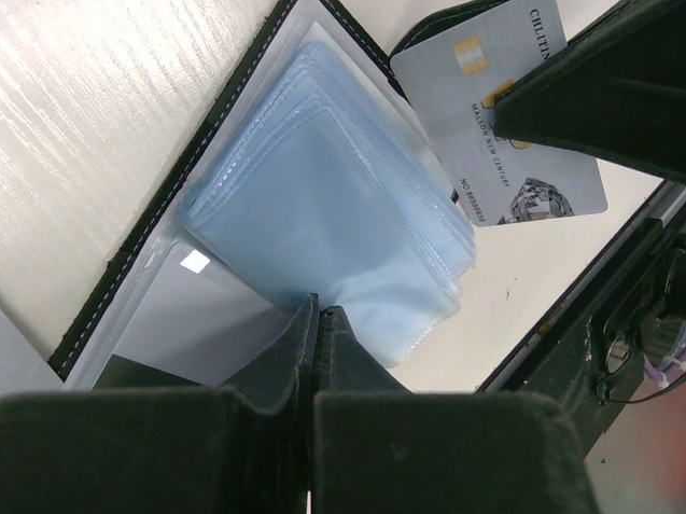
camera-to-silvery-grey credit card at pixel (461, 117) distance:
156 millimetres
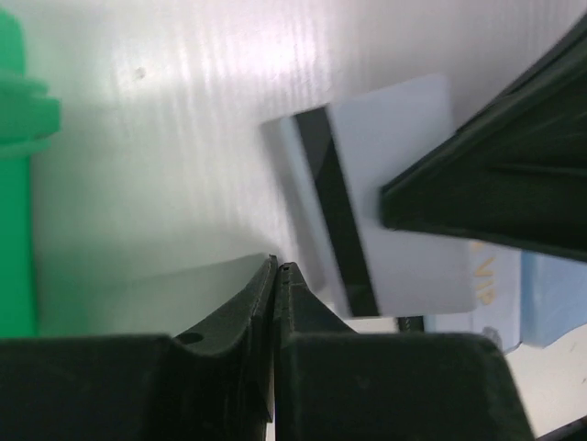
camera-to-pale blue card at pixel (555, 294) distance:
193 millimetres
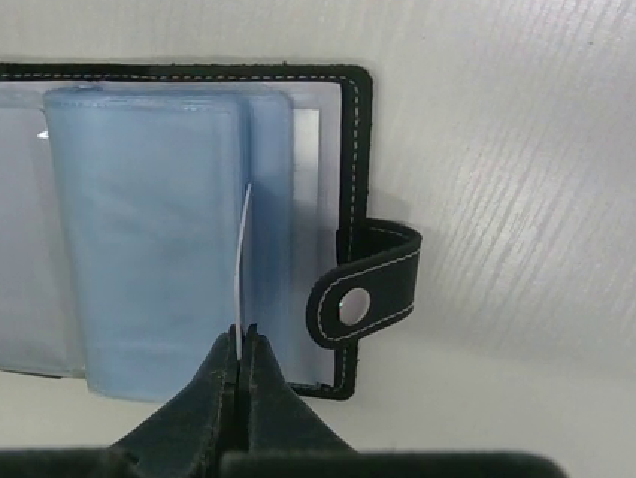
camera-to-surface at (0, 214) distance:
172 millimetres
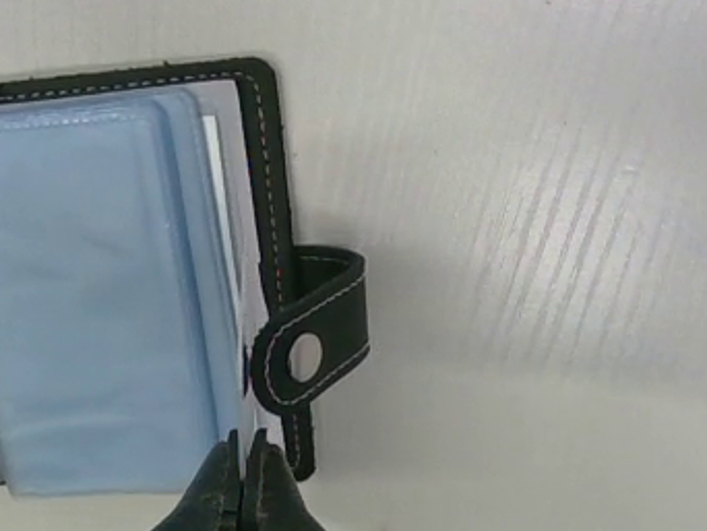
camera-to-strap at pixel (311, 348) distance:
162 millimetres
